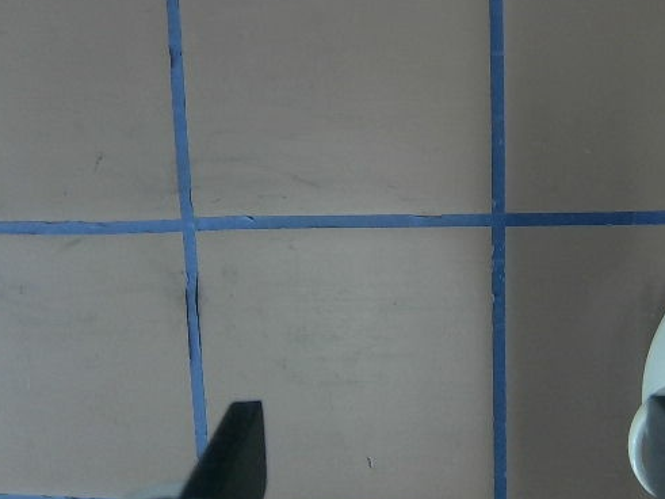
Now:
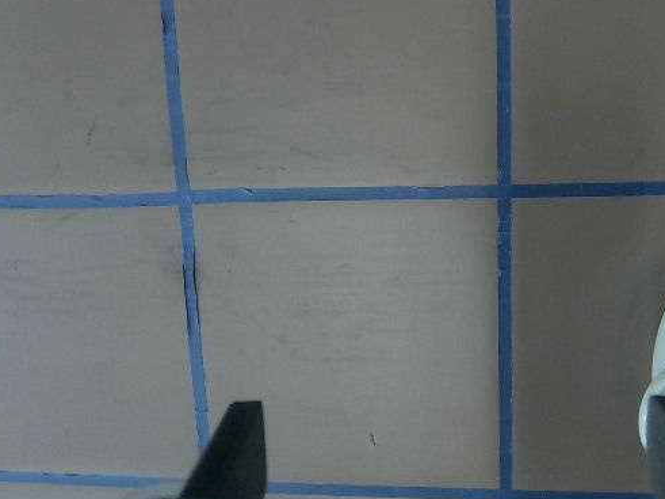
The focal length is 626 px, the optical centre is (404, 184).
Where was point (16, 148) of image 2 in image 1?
[25, 176]
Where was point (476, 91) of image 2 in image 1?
[471, 124]
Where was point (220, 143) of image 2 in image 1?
[223, 172]
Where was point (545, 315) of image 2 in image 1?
[538, 340]
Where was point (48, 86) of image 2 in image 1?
[57, 116]
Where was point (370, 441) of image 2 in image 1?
[367, 464]
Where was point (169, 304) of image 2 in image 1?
[172, 328]
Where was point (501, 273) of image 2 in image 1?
[496, 299]
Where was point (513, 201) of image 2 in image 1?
[507, 229]
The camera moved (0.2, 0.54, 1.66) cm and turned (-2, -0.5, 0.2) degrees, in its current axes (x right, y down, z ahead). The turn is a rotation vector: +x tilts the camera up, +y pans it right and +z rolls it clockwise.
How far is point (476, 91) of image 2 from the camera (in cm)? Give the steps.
Match in image 1: (471, 124)
Lens distortion: small
Corrected for the turn = (471, 124) rotated by (2, 0.5, -0.2) degrees = (477, 102)
Parallax in y = 102 - 91 = 11 px
Pixels from centre = 102 - 184 = -82 px
Depth = (focal length * move down - pixels from centre * move ahead) / parallax = (626 * 0.54 - (-82) * 1.66) / 11 = (338.04 - (-136.12)) / 11 = 474.16 / 11 = 43.1 cm
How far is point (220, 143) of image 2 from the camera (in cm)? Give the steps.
Match in image 1: (223, 172)
Lens distortion: small
Corrected for the turn = (223, 172) rotated by (2, 0.5, -0.2) degrees = (229, 151)
Parallax in x = 229 - 220 = 9 px, too small to triangulate
Estimated depth ~ 46.4 cm
